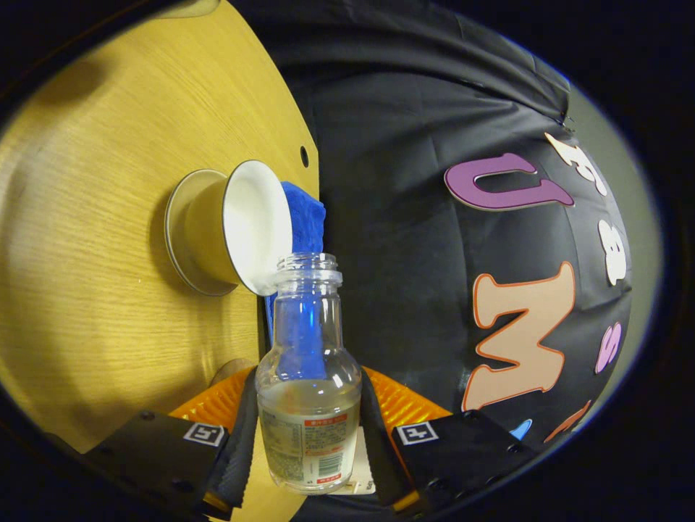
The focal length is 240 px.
> Does pixel x=442, y=370 or pixel x=452, y=115 sit farther from the camera?
A. pixel x=452, y=115
B. pixel x=442, y=370
A. pixel x=452, y=115
> whats closer to the camera pixel x=402, y=220 or pixel x=369, y=382
A. pixel x=369, y=382
B. pixel x=402, y=220
A. pixel x=369, y=382
> Can you tell how far pixel x=268, y=398 is from the camera?
A. 17.9 cm
B. 8.8 cm
B. 8.8 cm
